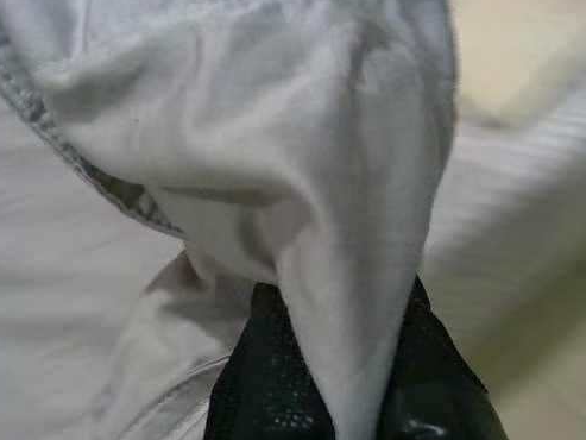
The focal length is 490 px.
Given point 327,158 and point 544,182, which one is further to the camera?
point 544,182

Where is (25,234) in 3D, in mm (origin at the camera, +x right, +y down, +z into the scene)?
(-182, 10, 326)

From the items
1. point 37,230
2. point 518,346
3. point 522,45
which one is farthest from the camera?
point 518,346

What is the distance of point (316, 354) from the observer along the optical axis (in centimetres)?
5.8

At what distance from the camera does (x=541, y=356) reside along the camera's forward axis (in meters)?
0.803

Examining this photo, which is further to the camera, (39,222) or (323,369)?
(39,222)

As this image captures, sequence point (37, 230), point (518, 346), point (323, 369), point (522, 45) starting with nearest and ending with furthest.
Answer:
point (323, 369)
point (37, 230)
point (522, 45)
point (518, 346)

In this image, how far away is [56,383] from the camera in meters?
0.265

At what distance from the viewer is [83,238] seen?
1.022ft

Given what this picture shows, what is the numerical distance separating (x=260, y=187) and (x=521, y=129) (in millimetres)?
372

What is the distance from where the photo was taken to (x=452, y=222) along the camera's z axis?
13.95 inches

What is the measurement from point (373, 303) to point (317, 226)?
0.47 inches

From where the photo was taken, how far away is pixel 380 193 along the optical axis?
6.3 centimetres

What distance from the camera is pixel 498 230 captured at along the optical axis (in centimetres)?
36.0

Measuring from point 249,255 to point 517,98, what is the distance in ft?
1.255

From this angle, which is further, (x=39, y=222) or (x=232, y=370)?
(x=39, y=222)

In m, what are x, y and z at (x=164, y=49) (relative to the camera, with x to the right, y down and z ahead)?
(-0.020, -0.026, 0.075)

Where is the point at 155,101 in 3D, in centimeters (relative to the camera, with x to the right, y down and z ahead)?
(-2.1, -1.8, 7.4)

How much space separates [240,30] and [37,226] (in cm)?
30.5

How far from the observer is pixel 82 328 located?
10.92 inches

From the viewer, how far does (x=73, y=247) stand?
0.310 m

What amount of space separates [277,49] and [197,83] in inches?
0.50
